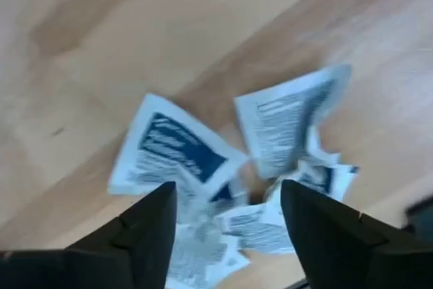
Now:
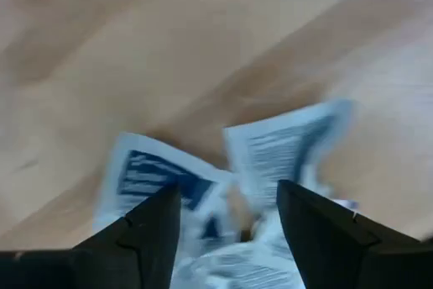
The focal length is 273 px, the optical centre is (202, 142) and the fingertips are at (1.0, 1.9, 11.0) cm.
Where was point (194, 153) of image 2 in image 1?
[208, 124]
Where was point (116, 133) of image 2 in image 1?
[137, 100]
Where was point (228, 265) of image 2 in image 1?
[239, 225]
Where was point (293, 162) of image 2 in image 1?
[298, 126]
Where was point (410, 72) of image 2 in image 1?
[405, 37]
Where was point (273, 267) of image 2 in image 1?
[280, 225]
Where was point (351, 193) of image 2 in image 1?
[352, 157]
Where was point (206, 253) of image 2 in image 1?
[218, 214]
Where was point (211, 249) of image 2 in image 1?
[224, 211]
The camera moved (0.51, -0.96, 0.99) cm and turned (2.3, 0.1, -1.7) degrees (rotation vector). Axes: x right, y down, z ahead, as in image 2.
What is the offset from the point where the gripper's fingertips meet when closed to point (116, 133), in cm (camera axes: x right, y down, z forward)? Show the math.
In image 1: (137, 100)
Lens distortion: small
With the camera's turn undone = (137, 100) rotated by (-2.3, -0.1, 1.7) degrees = (138, 109)
Disparity in y = 109 − 133 = -24 px
Pixels from centre = 109 − 142 = -33 px
Depth = (focal length × move down − pixels from centre × move ahead) ÷ disparity = (273 × (-0.96) − (-33) × 0.99) ÷ (-24) = (-262.08 − (-32.67)) ÷ (-24) = -229.41 ÷ (-24) = 9.6 cm
Right of the camera = (x − centre x) × depth ÷ focal length = (116 − 202) × 9.6 ÷ 273 = -3.0 cm
Down from the camera = (y − centre y) × depth ÷ focal length = (133 − 142) × 9.6 ÷ 273 = -0.3 cm
From the fingertips = (right, down, depth) − fingertips = (-3.0, -0.3, 9.6) − (1.0, 1.9, 11.0) = (-4.0, -2.2, -1.4) cm
Would closing now pinch that exact spot? no
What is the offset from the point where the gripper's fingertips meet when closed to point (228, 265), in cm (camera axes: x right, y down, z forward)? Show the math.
In image 1: (239, 225)
Lens distortion: small
With the camera's turn undone = (239, 225) rotated by (-2.3, -0.1, 1.7) degrees = (236, 238)
Disparity in y = 238 − 265 = -27 px
Pixels from centre = 238 − 142 = 96 px
Depth = (focal length × move down − pixels from centre × move ahead) ÷ disparity = (273 × (-0.96) − 96 × 0.99) ÷ (-27) = (-262.08 − 95.04) ÷ (-27) = -357.12 ÷ (-27) = 13.2 cm
Right of the camera = (x − centre x) × depth ÷ focal length = (228 − 202) × 13.2 ÷ 273 = 1.3 cm
Down from the camera = (y − centre y) × depth ÷ focal length = (265 − 142) × 13.2 ÷ 273 = 5.9 cm
From the fingertips = (right, down, depth) − fingertips = (1.3, 5.9, 13.2) − (1.0, 1.9, 11.0) = (0.3, 4.0, 2.2) cm
Would closing now pinch that exact spot? no
